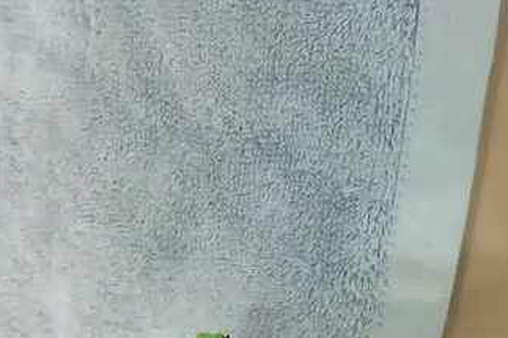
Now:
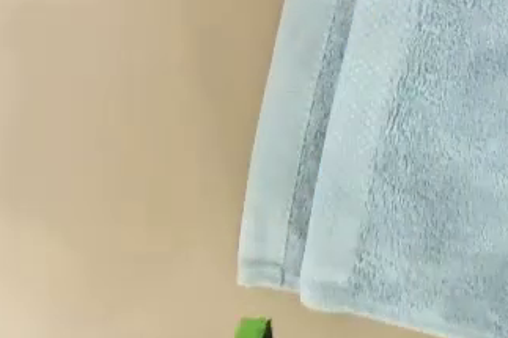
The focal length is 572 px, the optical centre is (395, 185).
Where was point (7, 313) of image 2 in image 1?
out of view
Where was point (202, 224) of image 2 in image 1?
out of view
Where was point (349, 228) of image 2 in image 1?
out of view
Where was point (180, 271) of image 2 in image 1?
out of view
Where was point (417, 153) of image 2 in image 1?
out of view
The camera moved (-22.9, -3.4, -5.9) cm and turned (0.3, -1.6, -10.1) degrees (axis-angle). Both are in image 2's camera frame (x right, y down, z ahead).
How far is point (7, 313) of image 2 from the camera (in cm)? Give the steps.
Match in image 1: out of view, so can't triangulate
Depth ≈ 23.9 cm
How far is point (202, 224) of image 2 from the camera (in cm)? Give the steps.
Match in image 1: out of view, so can't triangulate
Depth ≈ 21.6 cm
